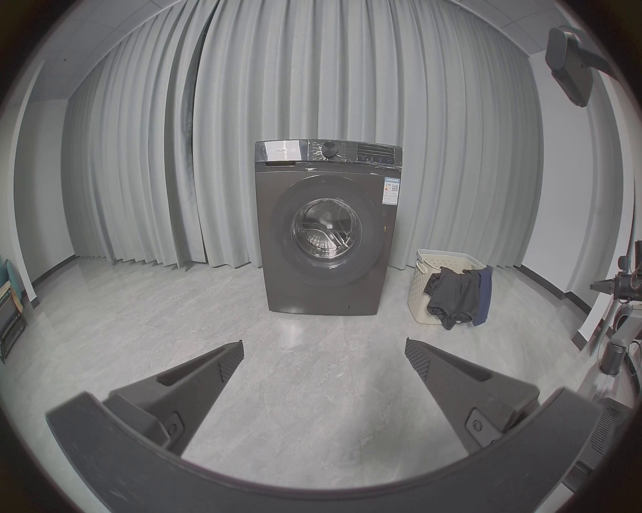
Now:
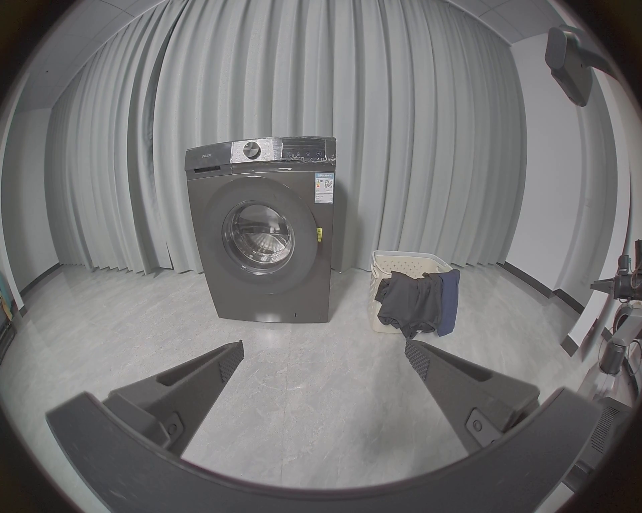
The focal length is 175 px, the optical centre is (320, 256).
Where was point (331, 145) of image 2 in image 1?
[399, 154]
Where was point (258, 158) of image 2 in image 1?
[335, 159]
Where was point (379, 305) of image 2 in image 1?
[428, 297]
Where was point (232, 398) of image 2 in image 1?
[300, 388]
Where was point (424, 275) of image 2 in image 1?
[464, 271]
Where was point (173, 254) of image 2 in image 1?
[209, 248]
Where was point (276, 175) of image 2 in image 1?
[351, 176]
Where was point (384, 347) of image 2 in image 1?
[428, 336]
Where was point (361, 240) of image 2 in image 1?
[396, 240]
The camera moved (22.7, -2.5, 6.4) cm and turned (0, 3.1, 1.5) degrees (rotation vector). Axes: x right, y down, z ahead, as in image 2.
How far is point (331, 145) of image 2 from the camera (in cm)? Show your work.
Same point in image 1: (399, 154)
Lens distortion: too large to triangulate
Estimated depth: about 53.6 cm
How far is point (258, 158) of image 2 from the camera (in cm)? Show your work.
Same point in image 1: (335, 159)
Lens distortion: too large to triangulate
Estimated depth: about 53.4 cm
